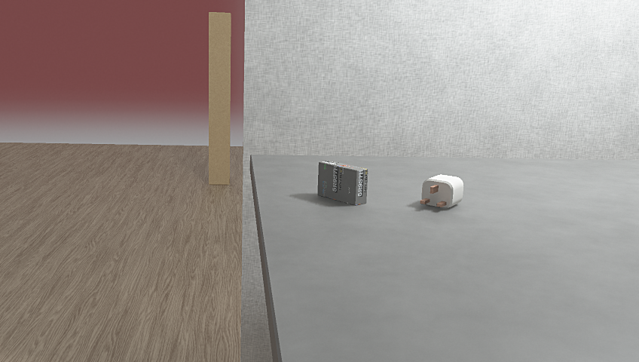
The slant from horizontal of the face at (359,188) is 90°.
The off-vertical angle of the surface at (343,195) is 0°.
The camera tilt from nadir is 78°.
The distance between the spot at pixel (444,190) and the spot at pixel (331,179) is 14.1cm.
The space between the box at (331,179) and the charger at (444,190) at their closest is 6.6cm.
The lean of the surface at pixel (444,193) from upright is 0°.
